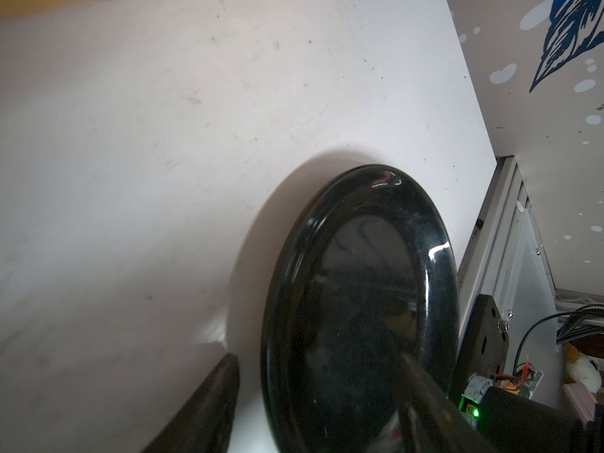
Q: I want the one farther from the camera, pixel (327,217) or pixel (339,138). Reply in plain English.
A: Of pixel (327,217) and pixel (339,138), the more distant from the viewpoint is pixel (339,138).
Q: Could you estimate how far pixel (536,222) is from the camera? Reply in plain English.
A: Pixel (536,222) is at a depth of 381 mm.
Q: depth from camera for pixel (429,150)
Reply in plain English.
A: Pixel (429,150) is at a depth of 198 mm.
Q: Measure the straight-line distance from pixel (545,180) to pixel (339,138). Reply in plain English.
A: The straight-line distance between pixel (545,180) and pixel (339,138) is 373 mm.
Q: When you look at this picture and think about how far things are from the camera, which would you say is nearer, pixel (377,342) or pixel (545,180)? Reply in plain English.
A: Pixel (377,342) and pixel (545,180) differ in depth, and the closer of them is pixel (377,342).
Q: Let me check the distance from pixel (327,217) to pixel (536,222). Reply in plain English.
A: The estimated distance from pixel (536,222) to pixel (327,217) is 448 mm.
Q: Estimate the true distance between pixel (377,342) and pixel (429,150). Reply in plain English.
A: The actual distance between pixel (377,342) and pixel (429,150) is close to 144 mm.
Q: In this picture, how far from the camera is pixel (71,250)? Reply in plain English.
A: Measured from the camera, pixel (71,250) is 75 mm away.
